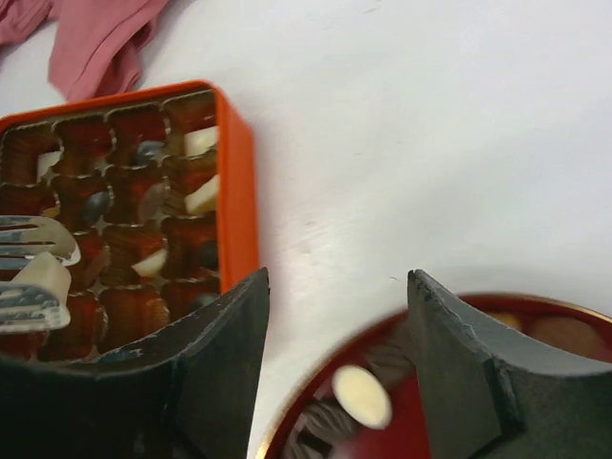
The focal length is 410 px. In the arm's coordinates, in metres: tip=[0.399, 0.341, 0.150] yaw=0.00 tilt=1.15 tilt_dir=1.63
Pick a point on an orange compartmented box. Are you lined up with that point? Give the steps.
Orange compartmented box: pixel (127, 164)
Where the gripper would land if it went straight down: (365, 306)
Error right in the picture ~ -0.167 m
Error up in the picture ~ 0.097 m
Picture right, in the arm's axes = (cos(yaw), sin(yaw)) = (cos(0.00), sin(0.00)) = (1.000, 0.000)
Picture up, in the arm's axes = (-sin(yaw), cos(yaw)) = (0.000, 1.000)
Move = error right * picture right + error up * picture up = -0.167 * (1.000, 0.000) + 0.097 * (0.000, 1.000) = (-0.167, 0.097) m
Goal = tip + move = (0.399, 0.341) + (-0.167, 0.097) = (0.232, 0.438) m
Distance to move = sqrt((-0.167)**2 + 0.097**2) = 0.193 m
Lined up (within 0.02 m)? 0.193 >= 0.02, so no
